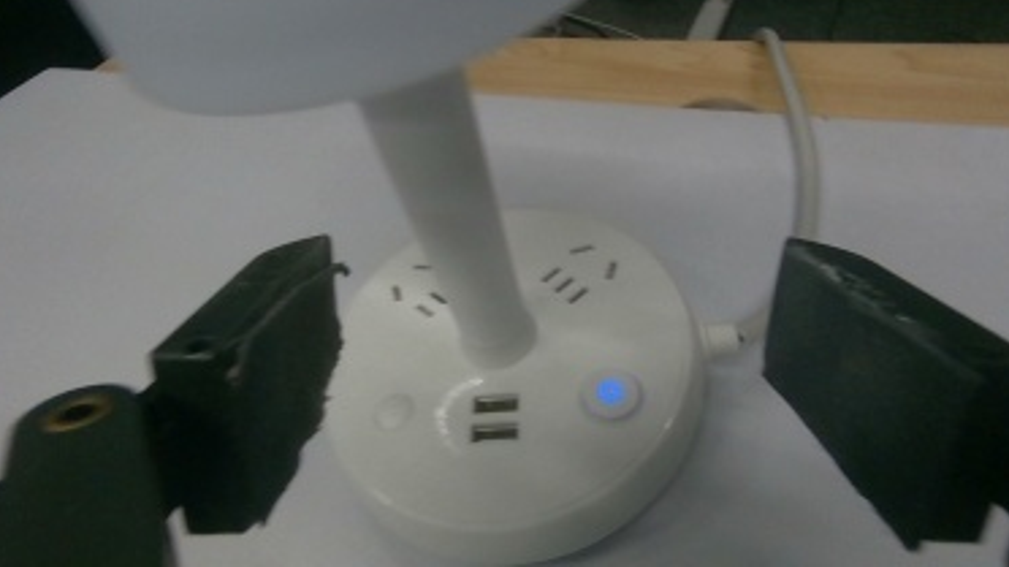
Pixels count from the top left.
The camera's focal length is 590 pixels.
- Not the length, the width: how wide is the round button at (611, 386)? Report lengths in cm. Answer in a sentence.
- I'd estimate 1.6 centimetres.
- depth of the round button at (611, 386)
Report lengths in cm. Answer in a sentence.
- That's 16.3 centimetres.
